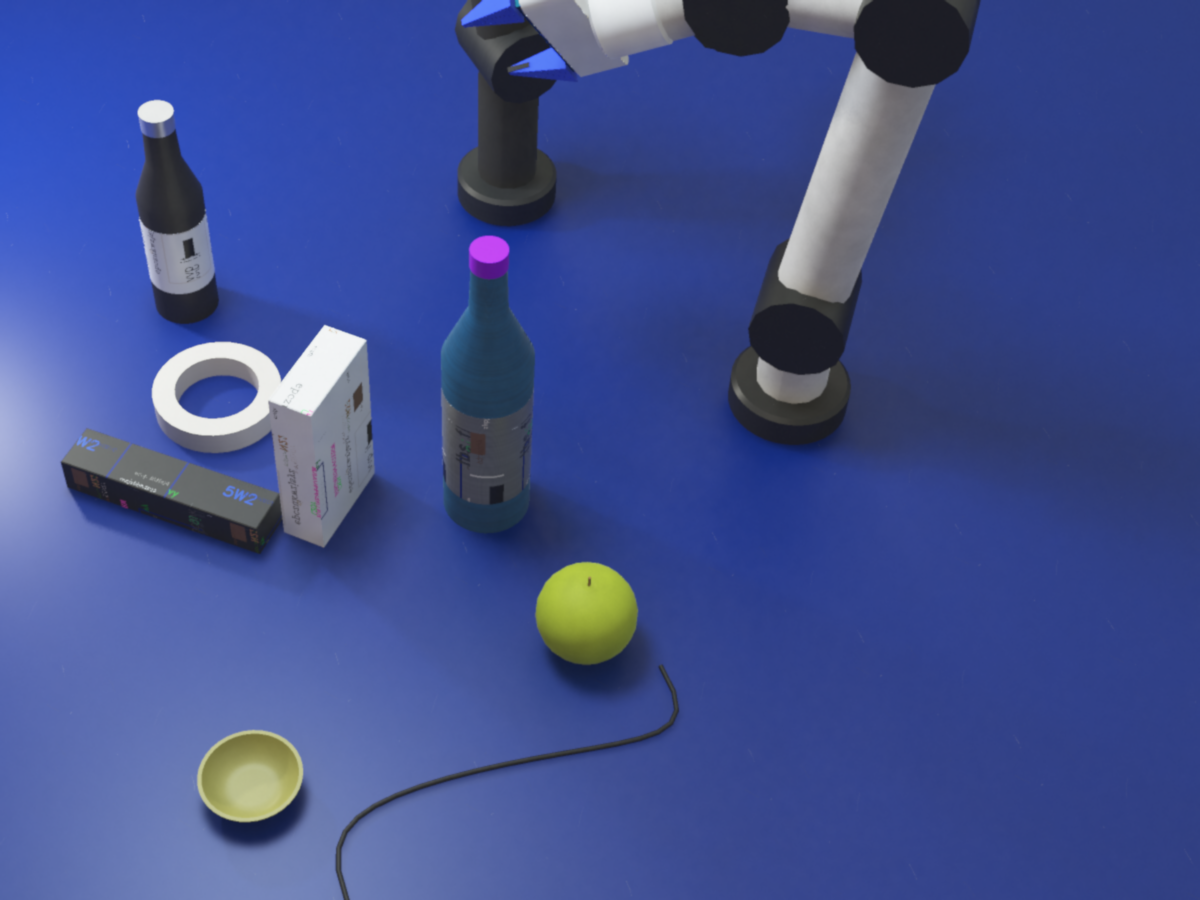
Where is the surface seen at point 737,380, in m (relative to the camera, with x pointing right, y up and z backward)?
(0.127, 0.064, -1.655)

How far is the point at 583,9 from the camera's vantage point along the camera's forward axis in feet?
4.619

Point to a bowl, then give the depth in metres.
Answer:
(250, 776), 1.393 metres

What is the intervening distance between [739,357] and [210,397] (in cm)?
49.1

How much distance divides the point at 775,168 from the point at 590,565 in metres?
0.626

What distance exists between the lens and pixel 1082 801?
1.424 meters

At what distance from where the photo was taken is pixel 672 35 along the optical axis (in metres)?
1.421

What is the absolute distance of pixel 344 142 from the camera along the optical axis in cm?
189.8

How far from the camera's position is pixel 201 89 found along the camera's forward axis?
1.942 m

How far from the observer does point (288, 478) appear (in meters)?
1.493

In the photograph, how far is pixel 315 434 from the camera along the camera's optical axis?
1.440 metres

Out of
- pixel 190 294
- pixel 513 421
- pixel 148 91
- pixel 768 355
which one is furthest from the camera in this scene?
pixel 148 91

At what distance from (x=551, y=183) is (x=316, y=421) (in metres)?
0.495

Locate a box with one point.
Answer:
(323, 435)

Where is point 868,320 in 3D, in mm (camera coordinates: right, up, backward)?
(264, 127, -1766)

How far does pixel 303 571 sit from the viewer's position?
5.017ft

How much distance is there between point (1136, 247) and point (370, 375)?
0.803m

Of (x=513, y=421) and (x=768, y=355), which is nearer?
(x=513, y=421)

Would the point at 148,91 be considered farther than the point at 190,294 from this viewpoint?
Yes
